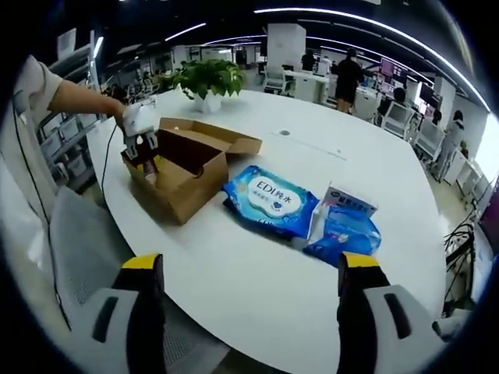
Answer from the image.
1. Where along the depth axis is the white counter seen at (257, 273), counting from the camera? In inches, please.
9.5 in
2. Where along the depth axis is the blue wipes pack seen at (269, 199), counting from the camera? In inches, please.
12.3 in
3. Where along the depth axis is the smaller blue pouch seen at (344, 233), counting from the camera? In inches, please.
9.0 in
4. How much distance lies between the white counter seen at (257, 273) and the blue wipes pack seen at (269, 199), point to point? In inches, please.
5.5 in
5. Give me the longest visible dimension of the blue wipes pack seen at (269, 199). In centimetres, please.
17.5 cm
